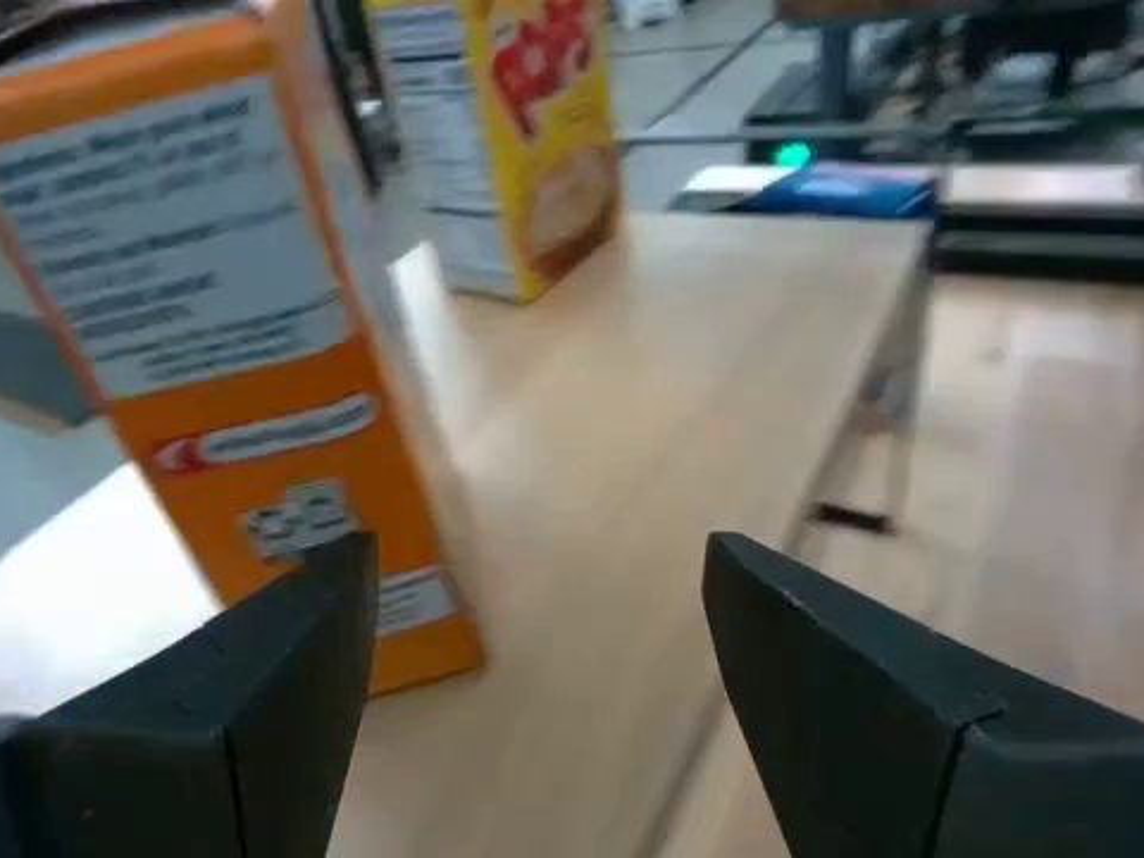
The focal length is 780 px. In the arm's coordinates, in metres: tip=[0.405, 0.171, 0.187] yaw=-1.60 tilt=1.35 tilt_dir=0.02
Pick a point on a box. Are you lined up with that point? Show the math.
Box: pixel (494, 63)
Where the gripper would land if lowered vertically: (599, 766)
Gap right in the image ≈ 0.004 m
Gap up in the image ≈ 0.174 m
Image right, in the arm's axes = (cos(yaw), sin(yaw)) = (cos(-1.60), sin(-1.60)) = (-0.029, -1.000)
Image up, in the arm's axes = (-sin(yaw), cos(yaw)) = (1.000, -0.029)
Move = gap right * image right + gap up * image up = 0.004 * (-0.029, -1.000) + 0.174 * (1.000, -0.029) = (0.174, -0.009) m
New position = tip + move = (0.405, 0.171) + (0.174, -0.009) = (0.579, 0.162) m
Distance to move = sqrt(0.174^2 + (-0.009)^2) = 0.174 m
Lined up (within 0.02 m)? 0.174 >= 0.02, so no
